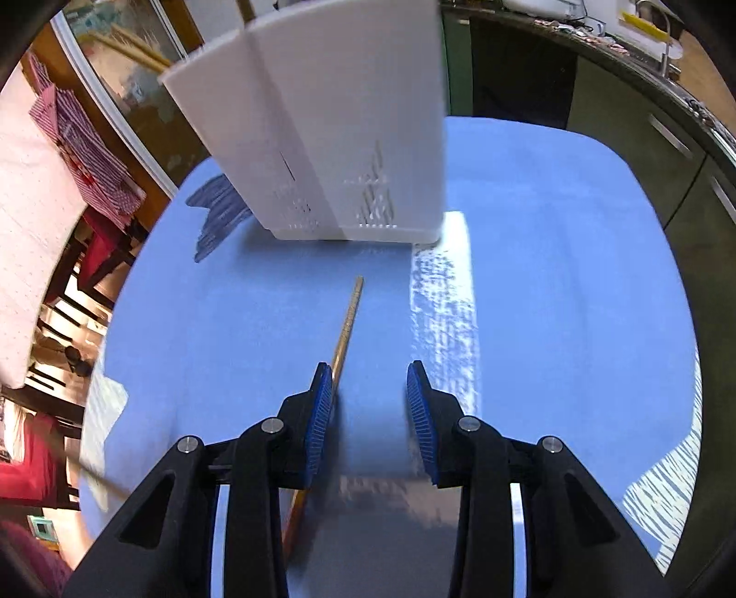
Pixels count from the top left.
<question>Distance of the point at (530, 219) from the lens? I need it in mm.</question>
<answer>180 mm</answer>
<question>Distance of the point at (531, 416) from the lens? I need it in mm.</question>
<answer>126 mm</answer>
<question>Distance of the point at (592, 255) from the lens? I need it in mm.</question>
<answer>156 mm</answer>
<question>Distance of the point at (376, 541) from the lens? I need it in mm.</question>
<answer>112 mm</answer>
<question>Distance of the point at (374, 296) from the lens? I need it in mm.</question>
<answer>179 mm</answer>
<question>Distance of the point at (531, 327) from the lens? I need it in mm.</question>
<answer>147 mm</answer>
